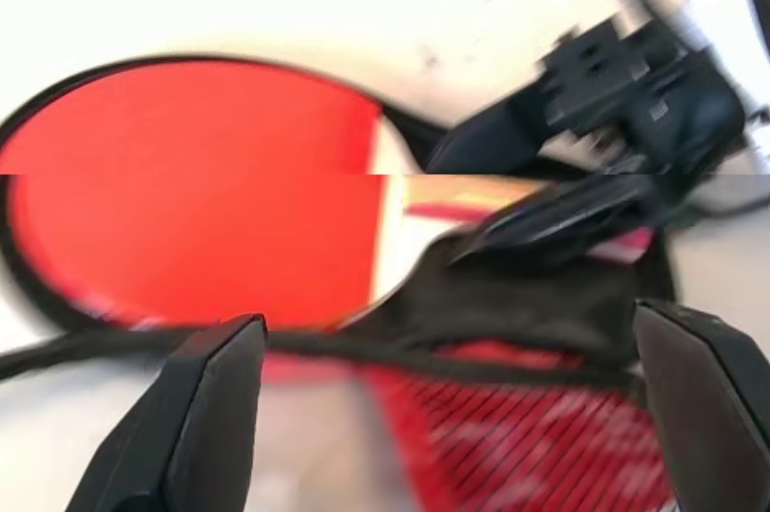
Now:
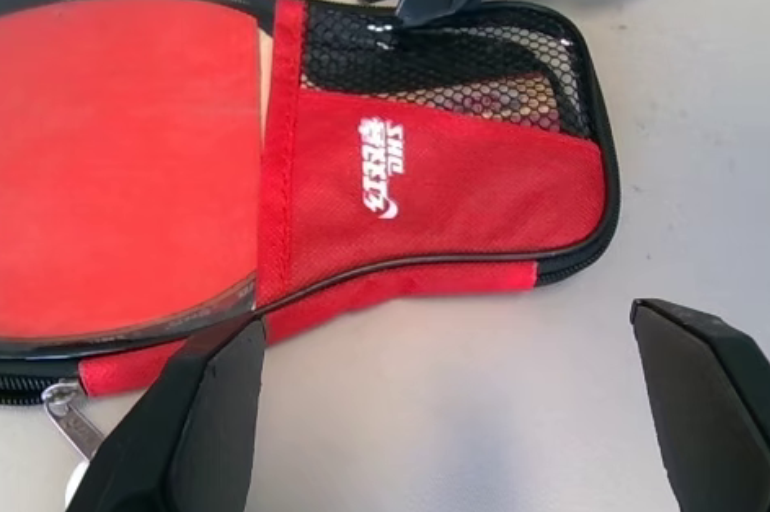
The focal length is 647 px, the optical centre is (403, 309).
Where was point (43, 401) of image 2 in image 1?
hidden
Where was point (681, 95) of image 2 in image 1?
[744, 250]
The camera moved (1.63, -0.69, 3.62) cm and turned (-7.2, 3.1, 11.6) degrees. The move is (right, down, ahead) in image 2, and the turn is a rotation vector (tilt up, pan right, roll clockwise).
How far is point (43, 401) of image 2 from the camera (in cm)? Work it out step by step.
Same point in image 1: hidden, so can't triangulate
Estimated depth ≈ 18.0 cm
